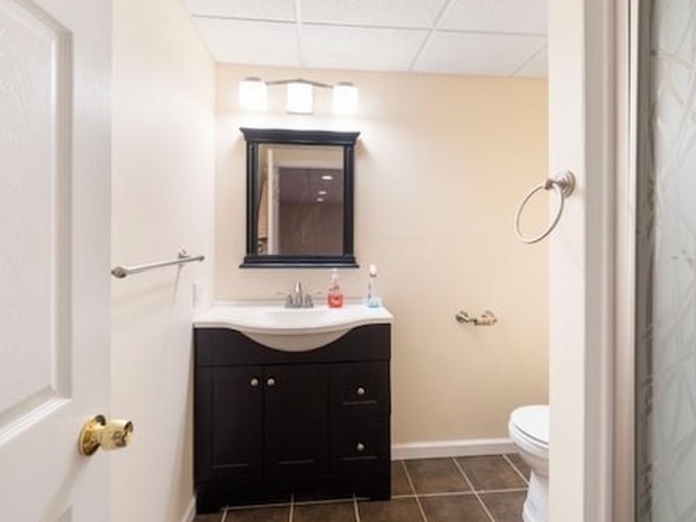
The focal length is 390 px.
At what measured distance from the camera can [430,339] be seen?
2.38 meters

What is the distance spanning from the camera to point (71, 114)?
0.63 meters

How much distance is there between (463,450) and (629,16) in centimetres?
231

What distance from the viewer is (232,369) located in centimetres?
190

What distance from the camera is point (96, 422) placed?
2.32ft

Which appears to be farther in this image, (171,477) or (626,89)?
(171,477)

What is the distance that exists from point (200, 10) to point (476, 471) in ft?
8.88

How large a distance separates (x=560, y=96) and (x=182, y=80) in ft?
4.75

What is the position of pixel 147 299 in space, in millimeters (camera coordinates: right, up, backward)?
(-686, -126, -1357)

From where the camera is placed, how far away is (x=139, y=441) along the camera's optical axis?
133 centimetres

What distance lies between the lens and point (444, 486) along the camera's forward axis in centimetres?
213

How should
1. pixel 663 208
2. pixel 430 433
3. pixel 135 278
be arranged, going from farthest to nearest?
pixel 430 433
pixel 135 278
pixel 663 208

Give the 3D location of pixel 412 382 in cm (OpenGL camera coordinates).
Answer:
(38, -71, -238)

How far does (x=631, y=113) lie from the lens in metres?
0.82

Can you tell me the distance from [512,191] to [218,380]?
1949 millimetres

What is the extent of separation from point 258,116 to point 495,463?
243 centimetres

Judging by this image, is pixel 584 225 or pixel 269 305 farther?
pixel 269 305

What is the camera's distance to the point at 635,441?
0.85m

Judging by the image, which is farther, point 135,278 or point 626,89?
point 135,278

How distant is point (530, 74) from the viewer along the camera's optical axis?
89.6 inches

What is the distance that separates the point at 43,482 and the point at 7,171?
0.44 meters

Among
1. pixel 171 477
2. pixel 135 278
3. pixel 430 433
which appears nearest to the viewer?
pixel 135 278

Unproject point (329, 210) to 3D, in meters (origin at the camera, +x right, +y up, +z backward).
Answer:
(-0.11, 0.30, -2.28)
